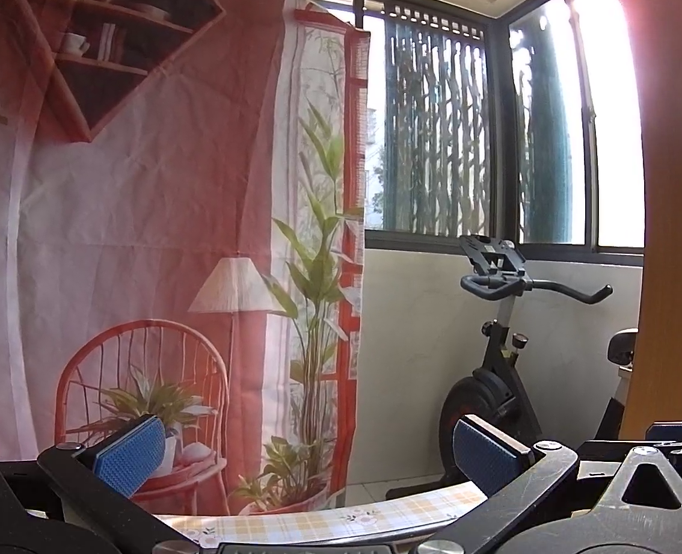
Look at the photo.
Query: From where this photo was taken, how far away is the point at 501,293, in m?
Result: 1.190 m.
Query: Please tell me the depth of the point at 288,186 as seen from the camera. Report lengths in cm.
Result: 109.8 cm.
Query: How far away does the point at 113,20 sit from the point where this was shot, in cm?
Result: 69.1 cm.
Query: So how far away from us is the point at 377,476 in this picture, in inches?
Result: 69.0 in.
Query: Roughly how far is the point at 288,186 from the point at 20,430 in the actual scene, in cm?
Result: 81.3 cm.
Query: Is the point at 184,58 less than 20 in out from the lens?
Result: No.
